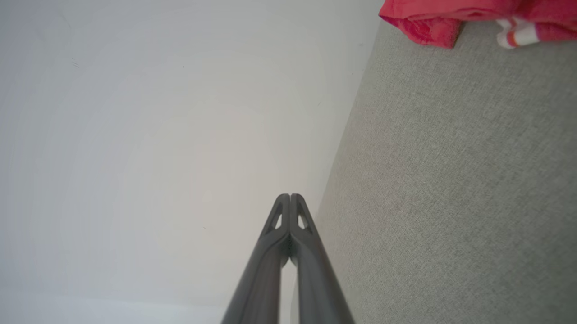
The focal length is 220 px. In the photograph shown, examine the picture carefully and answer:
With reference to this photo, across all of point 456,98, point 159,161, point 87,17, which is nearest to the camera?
point 456,98

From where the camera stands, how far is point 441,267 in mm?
157

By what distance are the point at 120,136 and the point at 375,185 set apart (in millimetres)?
615

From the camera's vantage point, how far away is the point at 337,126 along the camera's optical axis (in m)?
0.633

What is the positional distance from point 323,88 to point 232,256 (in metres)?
0.684

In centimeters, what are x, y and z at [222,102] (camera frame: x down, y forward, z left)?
(-15.1, 57.8, 17.1)

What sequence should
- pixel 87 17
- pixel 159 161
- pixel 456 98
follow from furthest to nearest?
pixel 159 161, pixel 87 17, pixel 456 98

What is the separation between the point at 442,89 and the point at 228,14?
0.493 m

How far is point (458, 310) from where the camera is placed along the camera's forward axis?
0.141 metres

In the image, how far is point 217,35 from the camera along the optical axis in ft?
1.674

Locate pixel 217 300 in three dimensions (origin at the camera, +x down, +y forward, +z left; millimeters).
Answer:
(613, 952, 305)

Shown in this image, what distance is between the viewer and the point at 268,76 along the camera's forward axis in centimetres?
56.0

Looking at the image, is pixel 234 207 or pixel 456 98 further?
pixel 234 207

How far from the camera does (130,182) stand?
60.8cm

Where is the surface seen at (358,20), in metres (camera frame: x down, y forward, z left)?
(-0.327, 0.514, -0.166)

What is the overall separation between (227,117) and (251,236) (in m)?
0.432

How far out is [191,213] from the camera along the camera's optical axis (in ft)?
2.342

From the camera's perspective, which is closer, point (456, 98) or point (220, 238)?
point (456, 98)

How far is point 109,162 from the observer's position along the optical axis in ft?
1.880

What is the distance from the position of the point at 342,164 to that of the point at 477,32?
24.2cm

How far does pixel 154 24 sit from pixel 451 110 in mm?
573

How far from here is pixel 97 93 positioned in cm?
51.6

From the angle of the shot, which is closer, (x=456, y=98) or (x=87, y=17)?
(x=456, y=98)
